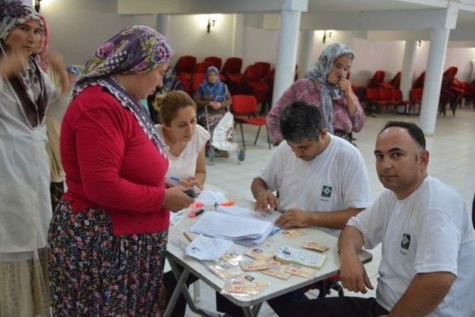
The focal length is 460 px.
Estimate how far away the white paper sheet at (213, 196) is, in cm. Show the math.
Endpoints: (195, 199), (225, 196)
True span ≈ 16.7 cm
Span in pixels = √((225 − 195)² + (199 − 196)²) = 30 px
Distance = focal length × true span ÷ span in pixels = 460 × 16.7 ÷ 30 = 256.1 cm
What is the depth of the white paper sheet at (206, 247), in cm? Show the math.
Endpoints: (187, 245), (228, 251)
True span ≈ 16.5 cm
Span in pixels = √((228 − 187)² + (251 − 245)²) = 41 px
Distance = focal length × true span ÷ span in pixels = 460 × 16.5 ÷ 41 = 185.1 cm
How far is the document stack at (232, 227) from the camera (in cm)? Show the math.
Endpoints: (195, 221), (269, 234)
True span ≈ 32.9 cm
Span in pixels = √((269 − 195)² + (234 − 221)²) = 75 px
Distance = focal length × true span ÷ span in pixels = 460 × 32.9 ÷ 75 = 201.8 cm
